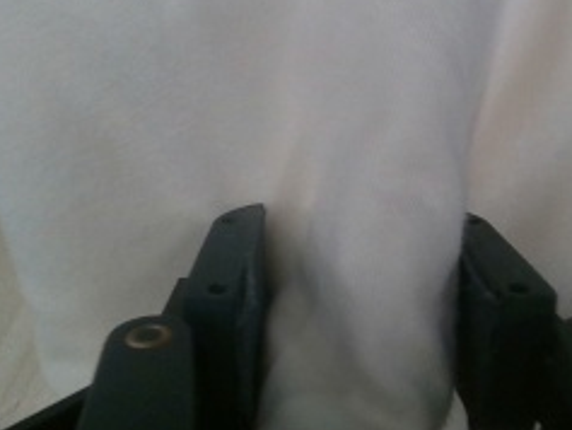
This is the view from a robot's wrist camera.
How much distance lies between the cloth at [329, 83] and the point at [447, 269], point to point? 4.7 centimetres
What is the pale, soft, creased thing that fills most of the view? It is a piece of pale fabric.
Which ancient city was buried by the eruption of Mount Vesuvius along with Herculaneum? Pompeii was buried along with Herculaneum in AD 79.
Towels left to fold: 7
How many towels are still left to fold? 7 towels
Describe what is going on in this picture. A gripper's two dark fingers are on either side of a bunched fold of pale fabric. The fabric fills most of the view, and a bit of a light surface shows at the lower left.
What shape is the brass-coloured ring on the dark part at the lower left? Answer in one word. Round
